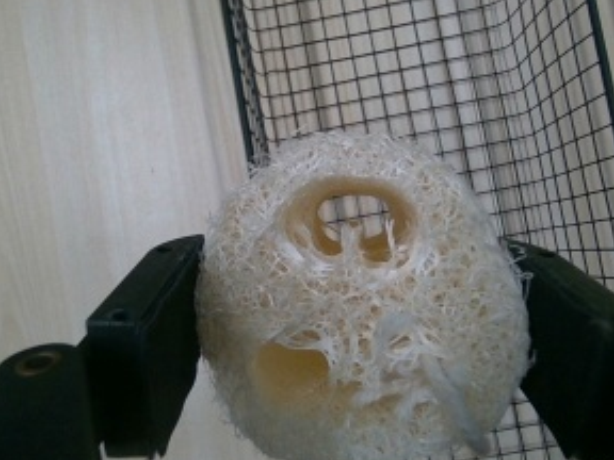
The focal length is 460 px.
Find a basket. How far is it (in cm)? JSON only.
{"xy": [455, 62], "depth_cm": 26.0}
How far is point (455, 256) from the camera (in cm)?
7.9
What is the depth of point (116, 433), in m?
0.07
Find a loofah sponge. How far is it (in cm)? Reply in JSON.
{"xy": [363, 326], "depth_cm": 7.8}
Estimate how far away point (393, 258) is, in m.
0.08
